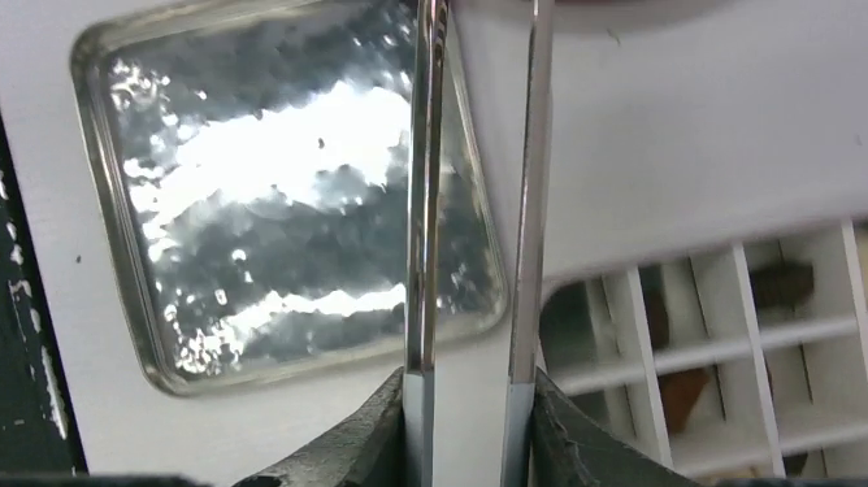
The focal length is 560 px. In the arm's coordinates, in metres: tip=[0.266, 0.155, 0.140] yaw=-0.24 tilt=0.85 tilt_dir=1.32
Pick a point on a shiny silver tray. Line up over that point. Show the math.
Shiny silver tray: at (244, 111)
Going straight down, the gripper lands at: (468, 337)
Error right in the image ≈ -0.111 m
Error up in the image ≈ 0.112 m
Image right, in the arm's axes = (cos(yaw), sin(yaw)) = (cos(-0.24), sin(-0.24)) = (0.971, -0.238)
Image up, in the arm's axes = (-sin(yaw), cos(yaw)) = (0.238, 0.971)
Move = error right × image right + error up × image up = -0.111 × (0.971, -0.238) + 0.112 × (0.238, 0.971) = (-0.081, 0.135) m
Target = tip + move = (0.266, 0.155) + (-0.081, 0.135) = (0.185, 0.290) m
Length of the move = √((-0.081)² + 0.135²) = 0.157 m
Already lined up (within 0.02 m)? 0.157 ≥ 0.02, so no
